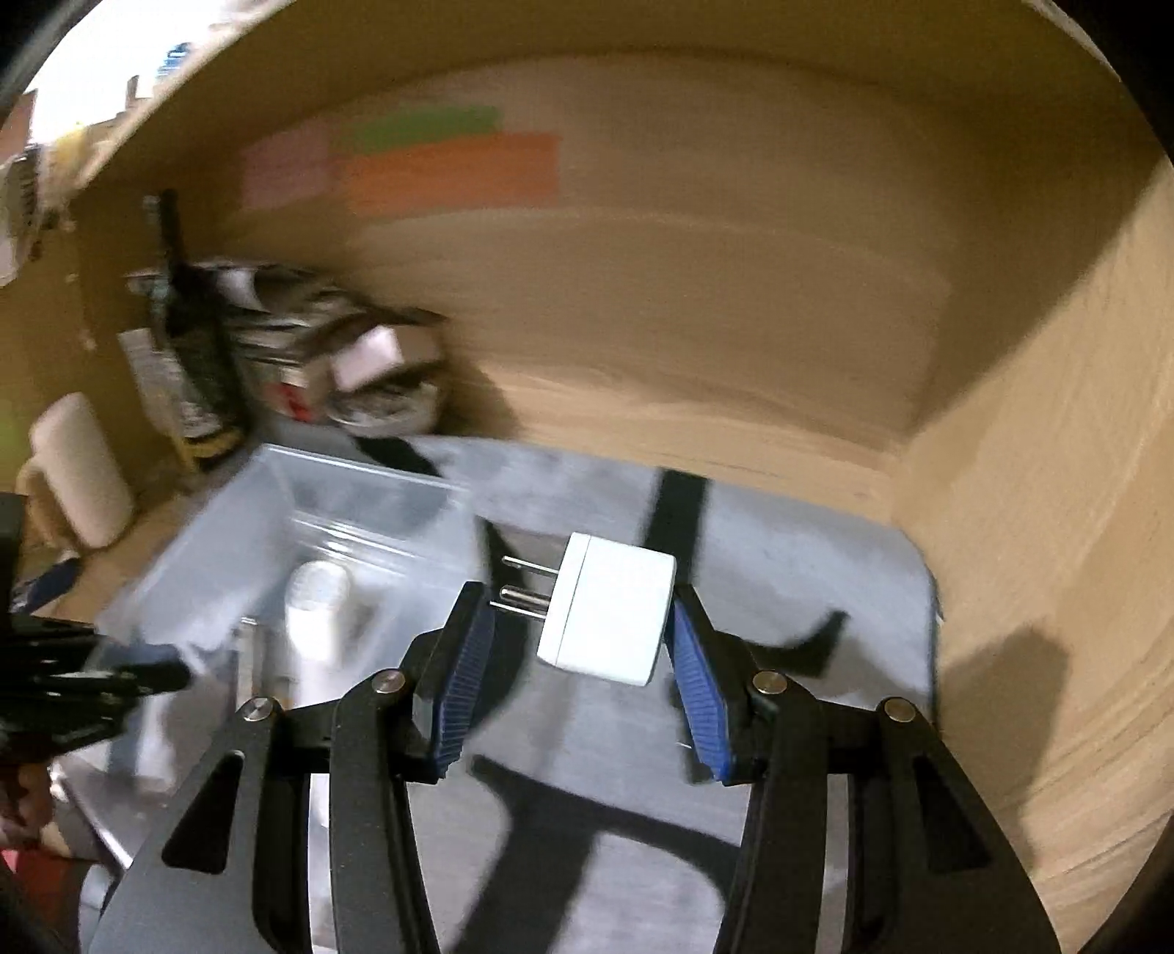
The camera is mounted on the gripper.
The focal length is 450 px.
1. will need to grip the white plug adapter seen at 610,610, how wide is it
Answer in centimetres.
Around 3.0 centimetres
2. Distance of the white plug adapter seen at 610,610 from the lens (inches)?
Around 4.3 inches
